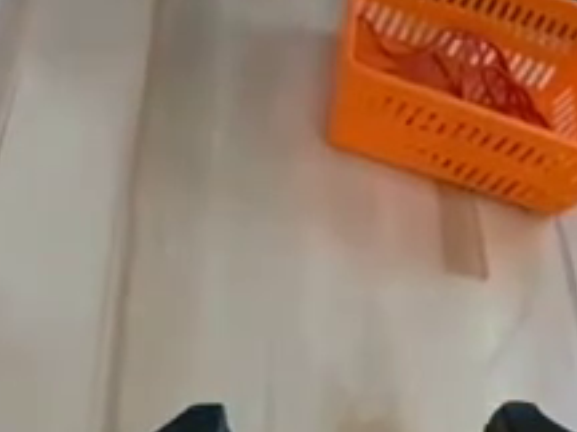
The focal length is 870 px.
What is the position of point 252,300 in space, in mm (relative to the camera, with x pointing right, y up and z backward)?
(-14, -34, -346)

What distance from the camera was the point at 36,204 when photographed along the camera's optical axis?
1.114 feet

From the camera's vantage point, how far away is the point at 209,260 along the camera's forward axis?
351mm

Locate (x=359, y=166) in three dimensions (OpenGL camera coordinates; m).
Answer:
(0.033, 0.022, -0.414)

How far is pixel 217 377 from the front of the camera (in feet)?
1.05

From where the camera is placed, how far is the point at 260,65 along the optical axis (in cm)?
43.4

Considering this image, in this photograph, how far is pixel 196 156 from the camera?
383 mm

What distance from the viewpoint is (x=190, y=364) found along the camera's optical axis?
1.044 feet

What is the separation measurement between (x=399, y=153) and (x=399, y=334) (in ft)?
0.31

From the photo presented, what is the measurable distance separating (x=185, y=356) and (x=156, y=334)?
1.4 centimetres

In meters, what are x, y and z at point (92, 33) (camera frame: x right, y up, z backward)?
(-0.090, 0.083, -0.408)

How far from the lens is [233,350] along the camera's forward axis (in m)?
0.33

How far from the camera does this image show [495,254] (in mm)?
408

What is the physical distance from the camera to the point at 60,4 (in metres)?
0.41

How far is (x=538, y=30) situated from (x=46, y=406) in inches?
12.76
